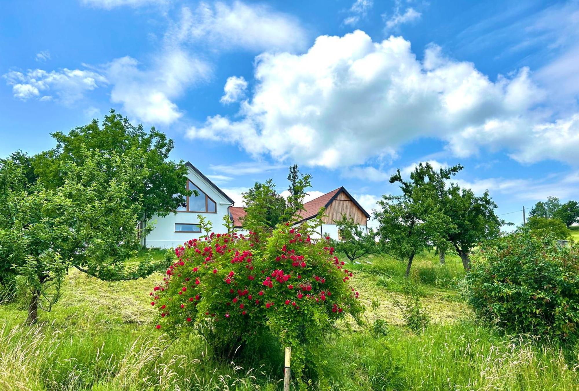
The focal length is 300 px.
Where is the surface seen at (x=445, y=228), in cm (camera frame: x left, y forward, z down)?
(-708, 1352, 151)

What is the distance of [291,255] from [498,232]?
15933 mm

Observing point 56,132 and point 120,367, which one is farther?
point 56,132

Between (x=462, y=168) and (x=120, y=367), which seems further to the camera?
(x=462, y=168)

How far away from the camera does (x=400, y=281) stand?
42.0ft

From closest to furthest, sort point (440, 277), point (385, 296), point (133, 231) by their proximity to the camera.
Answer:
point (133, 231) → point (385, 296) → point (440, 277)

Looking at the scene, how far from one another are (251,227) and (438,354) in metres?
3.25

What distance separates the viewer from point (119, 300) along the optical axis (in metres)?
7.47

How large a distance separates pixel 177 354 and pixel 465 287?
5.62 meters

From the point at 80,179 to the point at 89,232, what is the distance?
2.65 m

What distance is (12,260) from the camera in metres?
4.48

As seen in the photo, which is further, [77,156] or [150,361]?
[77,156]

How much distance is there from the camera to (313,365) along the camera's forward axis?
3863 mm

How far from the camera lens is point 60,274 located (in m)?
4.52

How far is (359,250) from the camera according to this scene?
60.0ft

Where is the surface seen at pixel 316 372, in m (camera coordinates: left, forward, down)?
(-0.33, 3.64, 2.15)

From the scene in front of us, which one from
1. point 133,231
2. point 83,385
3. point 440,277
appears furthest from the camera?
point 440,277

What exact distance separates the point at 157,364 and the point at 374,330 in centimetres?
382

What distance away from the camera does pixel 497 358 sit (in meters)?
4.02

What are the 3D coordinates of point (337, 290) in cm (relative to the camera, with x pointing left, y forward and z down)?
(-63, 391, 125)

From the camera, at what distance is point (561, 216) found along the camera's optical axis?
5559cm

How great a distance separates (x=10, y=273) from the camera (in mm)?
4672

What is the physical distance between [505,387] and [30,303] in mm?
7282
